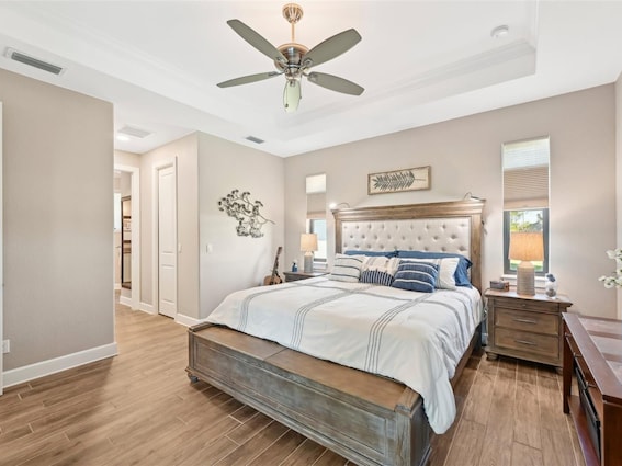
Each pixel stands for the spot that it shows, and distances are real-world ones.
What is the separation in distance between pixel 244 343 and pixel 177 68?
2.80m

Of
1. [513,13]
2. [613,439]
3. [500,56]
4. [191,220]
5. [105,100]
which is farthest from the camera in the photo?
[191,220]

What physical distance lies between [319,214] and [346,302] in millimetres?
2790

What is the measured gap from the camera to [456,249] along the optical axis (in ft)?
11.7

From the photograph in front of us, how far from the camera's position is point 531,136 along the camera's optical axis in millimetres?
3120

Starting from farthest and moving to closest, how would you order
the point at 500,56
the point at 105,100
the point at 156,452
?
the point at 105,100, the point at 500,56, the point at 156,452

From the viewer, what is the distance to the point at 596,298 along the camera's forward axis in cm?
278

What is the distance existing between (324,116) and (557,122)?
2662 millimetres

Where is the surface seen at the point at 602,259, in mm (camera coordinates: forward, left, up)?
(2751, -2908, -263)

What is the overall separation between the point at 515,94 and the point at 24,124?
190 inches

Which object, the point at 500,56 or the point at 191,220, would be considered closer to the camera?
the point at 500,56

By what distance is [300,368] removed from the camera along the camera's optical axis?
6.39 feet

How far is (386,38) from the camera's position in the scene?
2.51 m

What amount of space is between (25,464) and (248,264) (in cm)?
332

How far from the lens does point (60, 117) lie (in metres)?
2.99

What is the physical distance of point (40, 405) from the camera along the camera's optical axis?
2390 mm

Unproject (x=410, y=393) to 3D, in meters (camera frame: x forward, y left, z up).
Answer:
(1.57, -0.55, -0.88)

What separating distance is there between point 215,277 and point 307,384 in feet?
9.58

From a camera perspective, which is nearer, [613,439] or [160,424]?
[613,439]

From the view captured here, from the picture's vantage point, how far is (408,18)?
2256 millimetres

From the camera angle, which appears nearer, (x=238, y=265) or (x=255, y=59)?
(x=255, y=59)

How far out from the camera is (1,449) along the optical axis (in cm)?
191

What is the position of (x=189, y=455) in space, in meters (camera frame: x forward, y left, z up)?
(1.80, 0.74, -1.36)
